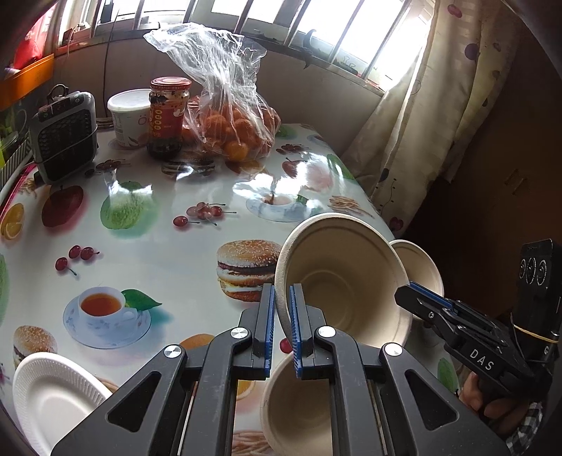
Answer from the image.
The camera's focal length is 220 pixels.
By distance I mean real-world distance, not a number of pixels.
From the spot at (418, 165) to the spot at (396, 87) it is 0.28 meters.
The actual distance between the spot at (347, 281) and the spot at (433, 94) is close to 0.53 meters.
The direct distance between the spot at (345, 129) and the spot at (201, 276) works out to 0.68 meters.
